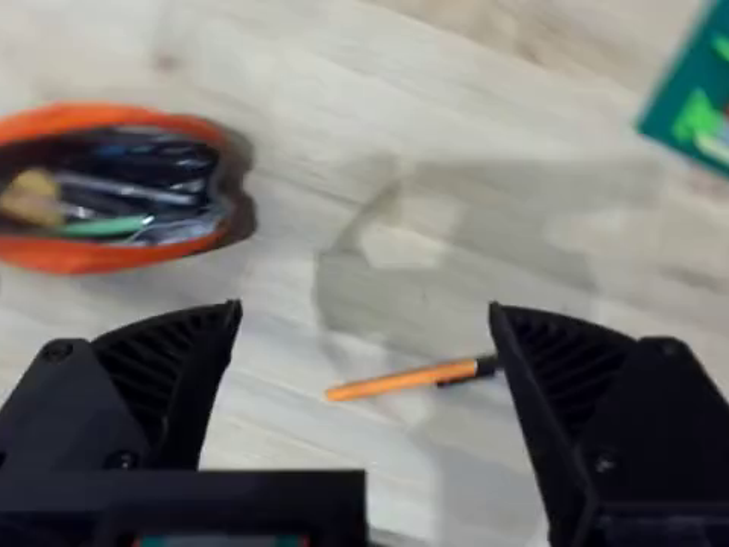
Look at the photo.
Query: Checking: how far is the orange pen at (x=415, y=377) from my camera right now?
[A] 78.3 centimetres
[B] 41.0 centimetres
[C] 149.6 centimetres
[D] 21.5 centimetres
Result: B
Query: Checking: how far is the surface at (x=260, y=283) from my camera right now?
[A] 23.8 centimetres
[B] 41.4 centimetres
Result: B
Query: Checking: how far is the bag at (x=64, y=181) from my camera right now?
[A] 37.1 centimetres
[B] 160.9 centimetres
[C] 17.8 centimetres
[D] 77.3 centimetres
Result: A
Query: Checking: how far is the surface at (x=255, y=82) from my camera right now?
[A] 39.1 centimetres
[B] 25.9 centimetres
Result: A
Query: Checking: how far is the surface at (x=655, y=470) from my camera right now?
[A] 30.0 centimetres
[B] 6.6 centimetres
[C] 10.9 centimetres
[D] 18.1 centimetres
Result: C
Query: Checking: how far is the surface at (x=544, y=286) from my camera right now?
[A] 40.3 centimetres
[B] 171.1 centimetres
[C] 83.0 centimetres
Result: A
